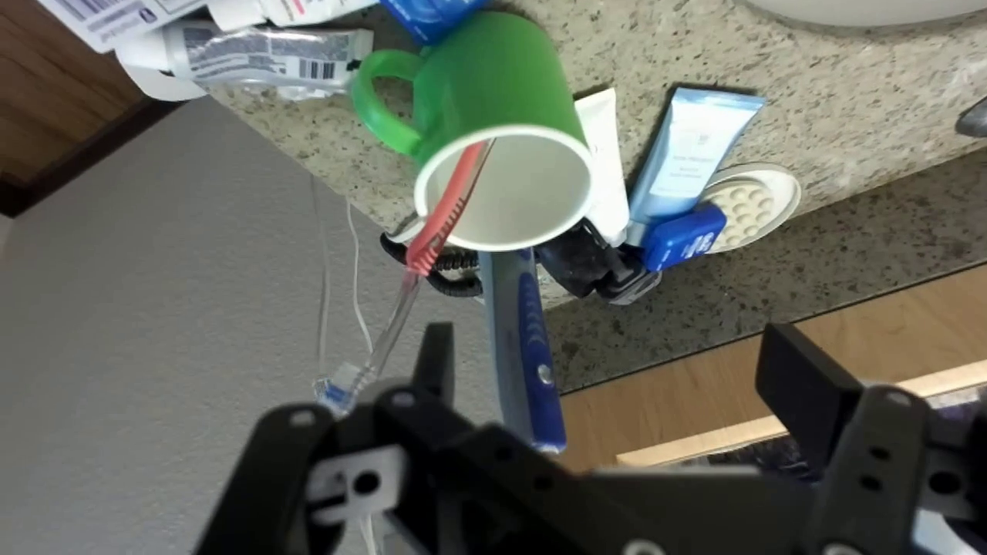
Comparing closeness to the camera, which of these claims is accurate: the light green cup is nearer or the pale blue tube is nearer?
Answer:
the light green cup is nearer
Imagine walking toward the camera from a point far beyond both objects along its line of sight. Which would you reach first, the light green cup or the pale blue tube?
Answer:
the pale blue tube
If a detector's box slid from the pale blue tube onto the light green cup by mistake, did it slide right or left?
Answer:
left
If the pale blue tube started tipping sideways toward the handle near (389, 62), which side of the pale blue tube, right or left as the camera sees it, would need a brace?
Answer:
left
